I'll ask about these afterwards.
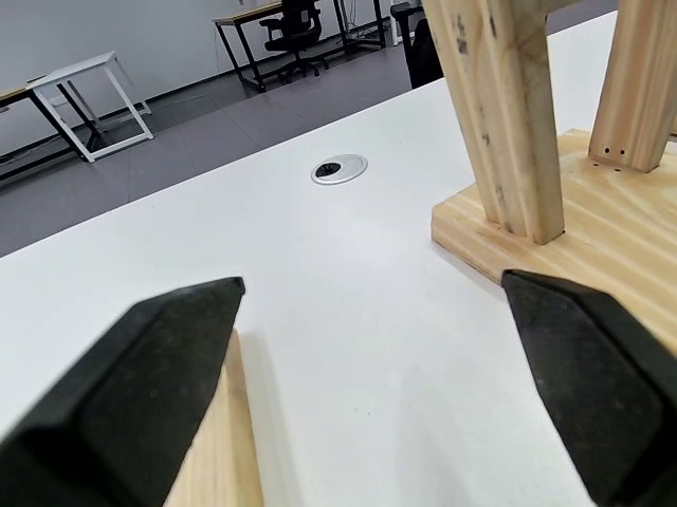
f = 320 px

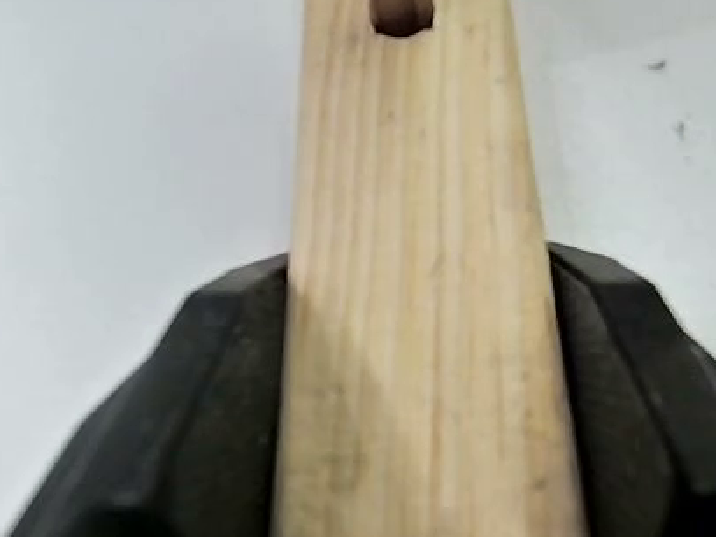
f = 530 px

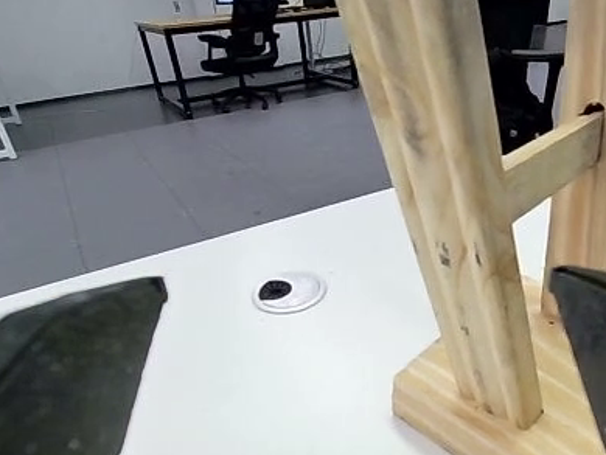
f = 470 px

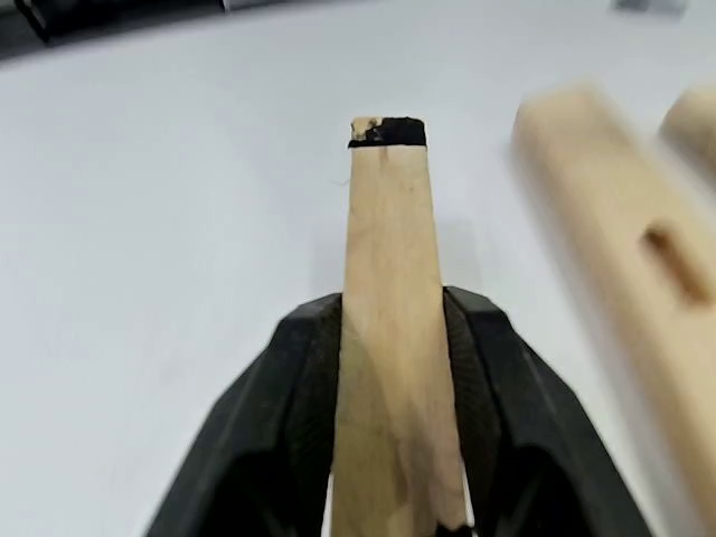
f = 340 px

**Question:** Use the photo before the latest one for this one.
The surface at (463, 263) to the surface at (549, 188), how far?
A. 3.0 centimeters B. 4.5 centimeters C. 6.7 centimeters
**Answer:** C. 6.7 centimeters

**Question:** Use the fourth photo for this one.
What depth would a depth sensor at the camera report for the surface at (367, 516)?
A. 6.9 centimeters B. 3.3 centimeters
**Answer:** A. 6.9 centimeters

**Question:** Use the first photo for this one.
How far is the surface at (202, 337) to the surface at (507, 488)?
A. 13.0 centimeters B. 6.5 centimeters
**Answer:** A. 13.0 centimeters

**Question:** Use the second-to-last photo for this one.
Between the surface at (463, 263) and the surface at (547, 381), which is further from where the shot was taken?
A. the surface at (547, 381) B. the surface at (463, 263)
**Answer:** A. the surface at (547, 381)

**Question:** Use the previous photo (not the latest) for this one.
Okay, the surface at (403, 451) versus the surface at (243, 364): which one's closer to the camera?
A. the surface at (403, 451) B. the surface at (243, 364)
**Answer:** A. the surface at (403, 451)

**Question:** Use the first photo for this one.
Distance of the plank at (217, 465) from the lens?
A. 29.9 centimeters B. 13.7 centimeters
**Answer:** B. 13.7 centimeters

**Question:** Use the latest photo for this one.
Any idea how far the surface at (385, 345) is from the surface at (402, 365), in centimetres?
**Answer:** 0.7 centimeters.

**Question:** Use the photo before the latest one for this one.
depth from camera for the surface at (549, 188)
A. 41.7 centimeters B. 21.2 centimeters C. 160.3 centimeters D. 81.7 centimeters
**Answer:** B. 21.2 centimeters

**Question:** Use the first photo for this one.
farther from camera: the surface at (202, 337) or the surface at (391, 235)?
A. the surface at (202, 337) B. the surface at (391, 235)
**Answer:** B. the surface at (391, 235)

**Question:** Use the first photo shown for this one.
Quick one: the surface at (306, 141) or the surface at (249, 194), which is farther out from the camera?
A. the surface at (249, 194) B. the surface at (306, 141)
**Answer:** B. the surface at (306, 141)

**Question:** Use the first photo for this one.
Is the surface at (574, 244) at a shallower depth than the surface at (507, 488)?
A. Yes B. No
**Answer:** B. No

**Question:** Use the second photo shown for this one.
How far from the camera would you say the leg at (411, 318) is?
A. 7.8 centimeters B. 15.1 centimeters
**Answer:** A. 7.8 centimeters

